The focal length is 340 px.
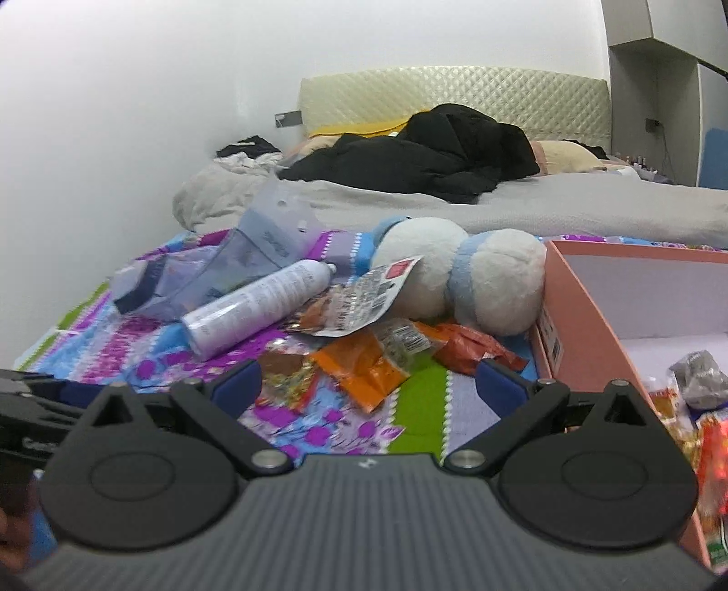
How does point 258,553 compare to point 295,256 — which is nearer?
point 258,553

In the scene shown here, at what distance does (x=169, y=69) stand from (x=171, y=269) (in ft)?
4.571

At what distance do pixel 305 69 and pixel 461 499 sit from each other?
7.023ft

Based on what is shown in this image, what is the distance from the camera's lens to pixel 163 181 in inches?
50.57

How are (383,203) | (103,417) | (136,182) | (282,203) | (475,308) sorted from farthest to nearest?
(136,182) → (383,203) → (282,203) → (475,308) → (103,417)

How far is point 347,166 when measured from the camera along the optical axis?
713 mm

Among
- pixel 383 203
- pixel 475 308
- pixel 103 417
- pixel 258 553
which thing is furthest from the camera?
pixel 383 203

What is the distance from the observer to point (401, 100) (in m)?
1.631

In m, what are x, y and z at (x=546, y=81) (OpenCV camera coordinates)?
(0.971, -1.109, 1.437)

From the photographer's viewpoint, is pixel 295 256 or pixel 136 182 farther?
pixel 136 182

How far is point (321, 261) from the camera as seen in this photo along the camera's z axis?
19.70 inches

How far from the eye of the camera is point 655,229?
0.473 meters

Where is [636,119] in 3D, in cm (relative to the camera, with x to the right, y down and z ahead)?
(162.0, -98.9, 139.4)

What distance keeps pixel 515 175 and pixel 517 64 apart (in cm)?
125.4

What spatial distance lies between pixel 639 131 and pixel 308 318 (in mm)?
2222

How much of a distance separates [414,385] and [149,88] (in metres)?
1.592

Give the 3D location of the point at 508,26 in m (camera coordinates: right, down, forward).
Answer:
(0.780, -1.455, 1.389)

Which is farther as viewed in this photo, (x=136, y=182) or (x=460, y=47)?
(x=460, y=47)

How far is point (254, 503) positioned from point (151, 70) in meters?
1.703

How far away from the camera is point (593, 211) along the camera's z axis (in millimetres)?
523

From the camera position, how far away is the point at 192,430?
6.9 centimetres

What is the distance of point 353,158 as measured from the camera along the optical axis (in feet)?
2.358

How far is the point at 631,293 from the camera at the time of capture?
0.943ft
